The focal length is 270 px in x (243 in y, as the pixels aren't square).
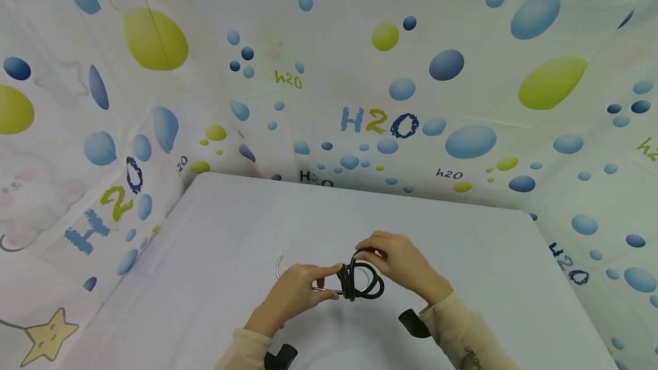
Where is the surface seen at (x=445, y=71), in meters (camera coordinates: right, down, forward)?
(0.247, -0.267, 0.568)

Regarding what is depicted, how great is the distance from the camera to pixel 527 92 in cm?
59.0

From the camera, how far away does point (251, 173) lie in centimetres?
84.9

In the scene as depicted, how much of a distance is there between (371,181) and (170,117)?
1.956ft

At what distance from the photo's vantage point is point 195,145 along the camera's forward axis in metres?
0.779

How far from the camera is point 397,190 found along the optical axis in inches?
35.70

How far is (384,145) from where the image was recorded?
30.01 inches

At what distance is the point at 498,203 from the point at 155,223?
3.258ft

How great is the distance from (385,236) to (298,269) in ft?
0.463

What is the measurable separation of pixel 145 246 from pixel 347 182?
0.569 metres

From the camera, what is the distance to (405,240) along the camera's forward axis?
1.283 feet

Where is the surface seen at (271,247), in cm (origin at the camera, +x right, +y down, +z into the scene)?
(-12.7, 15.3, 61.4)

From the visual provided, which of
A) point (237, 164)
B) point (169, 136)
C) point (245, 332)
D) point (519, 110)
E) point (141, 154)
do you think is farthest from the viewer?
point (237, 164)

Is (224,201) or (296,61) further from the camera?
(224,201)

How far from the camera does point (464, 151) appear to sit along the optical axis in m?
0.746

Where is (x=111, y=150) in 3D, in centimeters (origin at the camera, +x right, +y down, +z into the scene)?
(-34.9, -6.1, 44.5)

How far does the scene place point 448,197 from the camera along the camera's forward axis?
92.1 cm

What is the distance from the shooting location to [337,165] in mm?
845

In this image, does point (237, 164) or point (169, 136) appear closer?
point (169, 136)

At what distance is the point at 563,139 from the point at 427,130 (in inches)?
13.33

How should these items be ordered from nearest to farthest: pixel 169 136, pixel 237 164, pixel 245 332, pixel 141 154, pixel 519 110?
pixel 245 332 < pixel 141 154 < pixel 519 110 < pixel 169 136 < pixel 237 164

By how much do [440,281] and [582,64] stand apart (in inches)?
22.71

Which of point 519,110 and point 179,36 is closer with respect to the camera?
point 179,36
